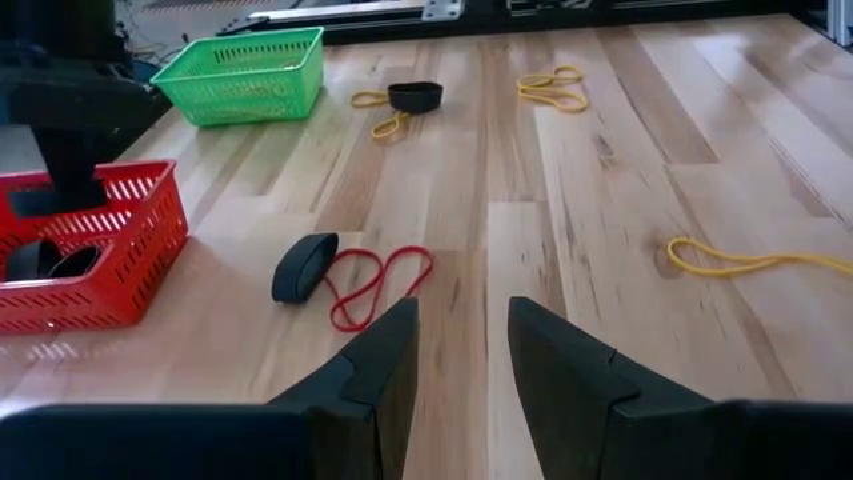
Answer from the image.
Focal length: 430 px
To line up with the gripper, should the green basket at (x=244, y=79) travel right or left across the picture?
Right.

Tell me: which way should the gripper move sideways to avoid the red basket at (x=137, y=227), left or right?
Right.

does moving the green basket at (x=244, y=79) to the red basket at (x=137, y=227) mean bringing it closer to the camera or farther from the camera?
Closer.

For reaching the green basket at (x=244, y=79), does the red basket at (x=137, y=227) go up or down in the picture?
Up.

